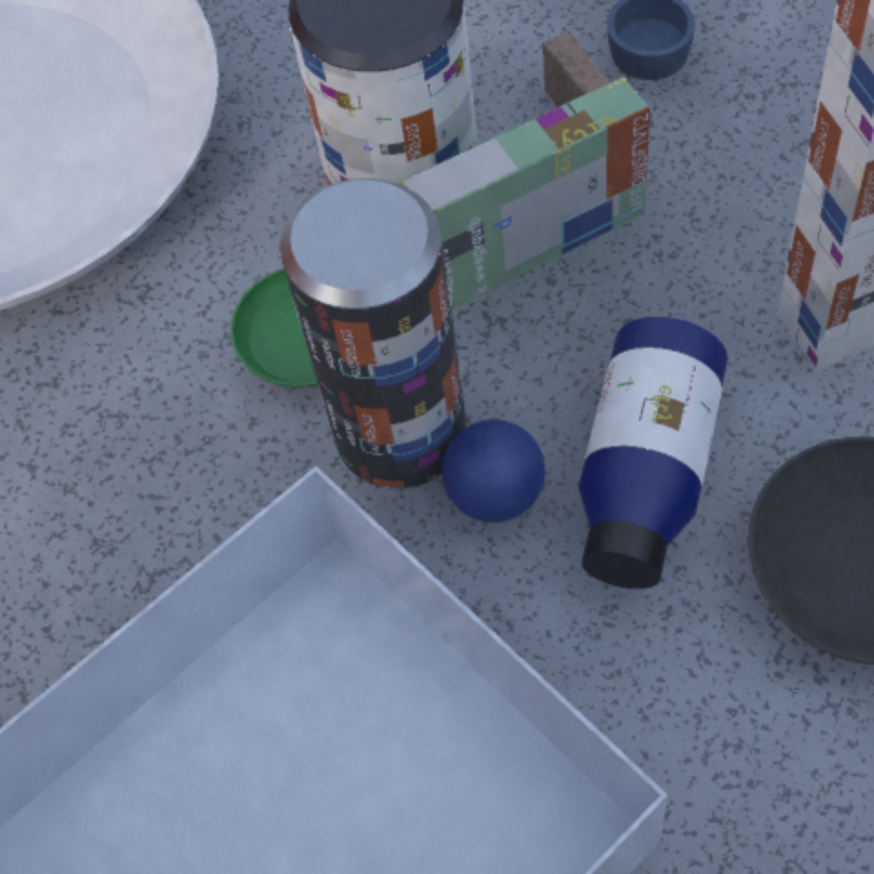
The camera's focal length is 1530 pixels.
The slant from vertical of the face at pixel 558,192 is 0 degrees.
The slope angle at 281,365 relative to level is 1 degree.
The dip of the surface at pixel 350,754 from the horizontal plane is 0 degrees.
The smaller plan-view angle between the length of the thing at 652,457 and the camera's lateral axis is 75 degrees.
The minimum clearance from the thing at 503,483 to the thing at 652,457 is 1.4 cm.
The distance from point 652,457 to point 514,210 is 12.5 cm.
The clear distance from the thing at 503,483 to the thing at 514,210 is 6.9 cm.
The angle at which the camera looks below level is 60 degrees.
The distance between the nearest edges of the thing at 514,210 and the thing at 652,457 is 6.1 cm.
